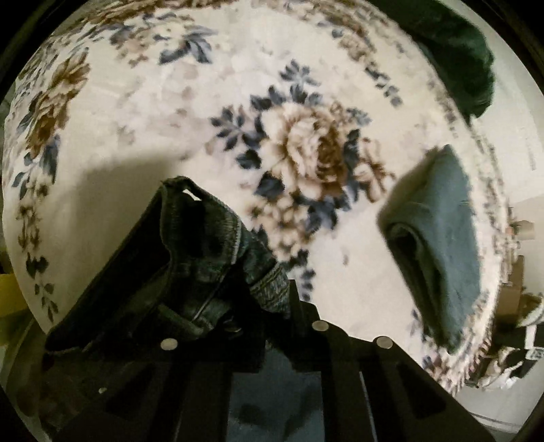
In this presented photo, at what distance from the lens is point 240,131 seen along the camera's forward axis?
18.9 cm

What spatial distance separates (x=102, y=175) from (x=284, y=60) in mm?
263

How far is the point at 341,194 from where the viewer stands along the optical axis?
0.215 meters

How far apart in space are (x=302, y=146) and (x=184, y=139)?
0.121 metres

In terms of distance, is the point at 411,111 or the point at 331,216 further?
the point at 411,111

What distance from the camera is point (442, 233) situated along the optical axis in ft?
0.682

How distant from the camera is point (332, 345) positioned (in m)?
0.065

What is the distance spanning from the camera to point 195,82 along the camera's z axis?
0.178 m

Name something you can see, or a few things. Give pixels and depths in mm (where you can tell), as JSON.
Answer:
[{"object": "folded grey-blue garment", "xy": [442, 238], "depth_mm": 207}, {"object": "floral blanket", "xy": [170, 112], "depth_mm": 170}, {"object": "dark green cloth", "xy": [459, 58]}]

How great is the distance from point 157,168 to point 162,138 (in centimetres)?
3.2

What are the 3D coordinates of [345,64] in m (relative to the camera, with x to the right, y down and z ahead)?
(0.118, -0.273, 0.247)

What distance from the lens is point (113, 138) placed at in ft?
0.506

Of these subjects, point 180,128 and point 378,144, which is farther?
point 378,144

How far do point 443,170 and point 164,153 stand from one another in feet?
1.211

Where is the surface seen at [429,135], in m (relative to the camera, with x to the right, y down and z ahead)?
(0.310, -0.189, 0.296)

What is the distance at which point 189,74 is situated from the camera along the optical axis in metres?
0.176

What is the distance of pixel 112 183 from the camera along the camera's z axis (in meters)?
0.151

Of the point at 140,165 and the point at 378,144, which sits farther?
the point at 378,144
